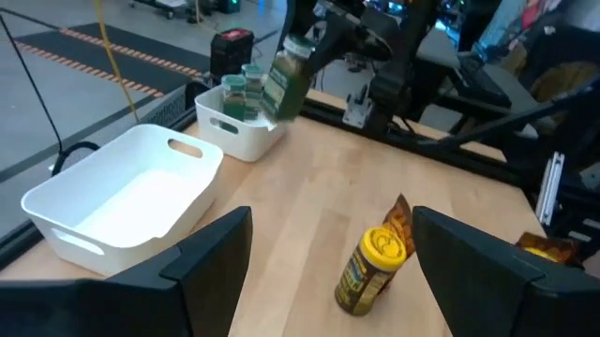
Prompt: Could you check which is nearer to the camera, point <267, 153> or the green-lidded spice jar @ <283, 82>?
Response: The green-lidded spice jar @ <283, 82>.

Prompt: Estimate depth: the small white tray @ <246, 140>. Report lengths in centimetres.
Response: 52.0 cm.

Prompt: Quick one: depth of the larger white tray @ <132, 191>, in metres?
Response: 0.435 m.

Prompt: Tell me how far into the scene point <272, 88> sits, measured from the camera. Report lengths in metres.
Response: 0.377 m.

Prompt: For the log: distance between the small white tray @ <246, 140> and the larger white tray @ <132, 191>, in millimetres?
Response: 189 mm.

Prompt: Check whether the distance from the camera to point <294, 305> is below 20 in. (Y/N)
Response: Y.

